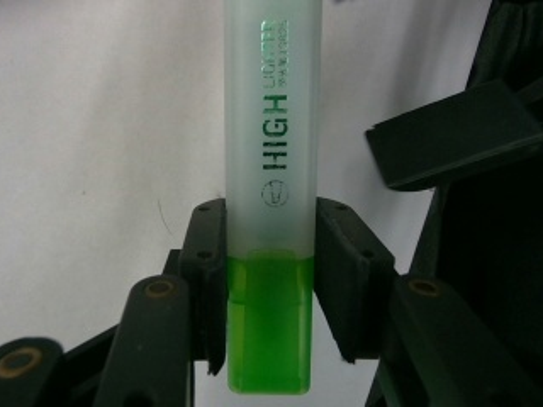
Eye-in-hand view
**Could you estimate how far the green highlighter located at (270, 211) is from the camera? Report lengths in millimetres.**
81 millimeters

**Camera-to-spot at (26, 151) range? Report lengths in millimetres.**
132 millimeters

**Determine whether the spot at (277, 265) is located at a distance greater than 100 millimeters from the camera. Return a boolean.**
false

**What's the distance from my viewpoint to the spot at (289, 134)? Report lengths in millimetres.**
79 millimeters

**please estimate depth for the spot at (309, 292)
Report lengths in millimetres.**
86 millimeters

